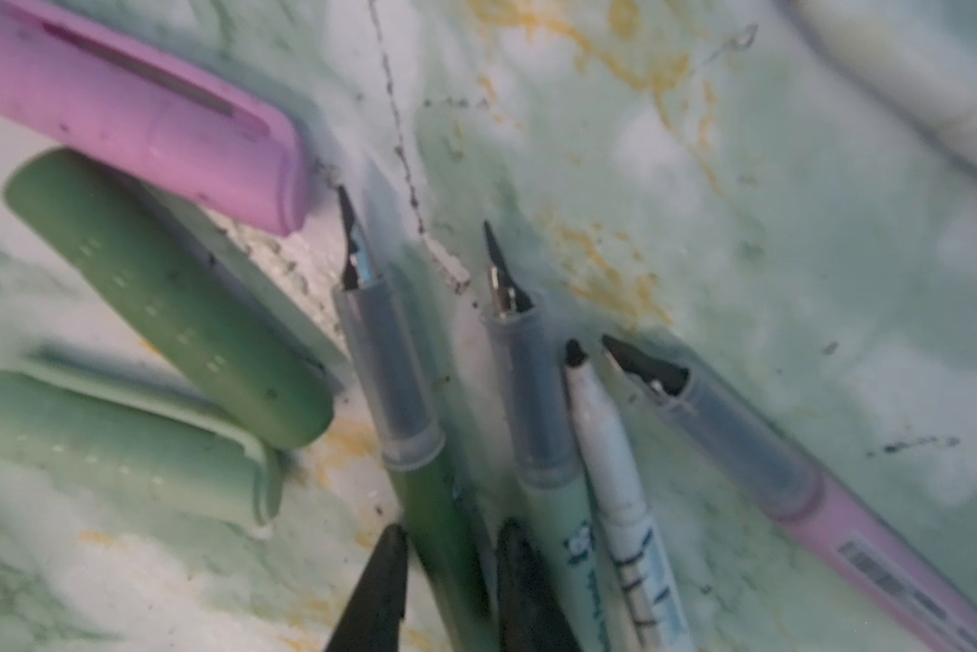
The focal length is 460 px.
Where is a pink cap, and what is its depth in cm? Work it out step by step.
Pixel: (95, 95)
Endpoints: (80, 151), (129, 36)
Size in pixels = √((129 - 80)² + (151 - 36)²) = 125 px
Real size ≈ 1.7 cm
Distance from the camera = focal length · real size / size in pixels = 460 · 1.7 / 125 = 6.3 cm
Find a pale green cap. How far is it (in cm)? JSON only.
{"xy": [122, 440], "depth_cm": 8.8}
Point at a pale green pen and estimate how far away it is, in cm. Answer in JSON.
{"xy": [532, 385], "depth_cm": 7.6}
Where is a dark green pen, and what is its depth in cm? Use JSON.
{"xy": [429, 498], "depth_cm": 8.3}
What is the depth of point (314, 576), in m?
0.10
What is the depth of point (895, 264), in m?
0.07
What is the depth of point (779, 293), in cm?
7.7
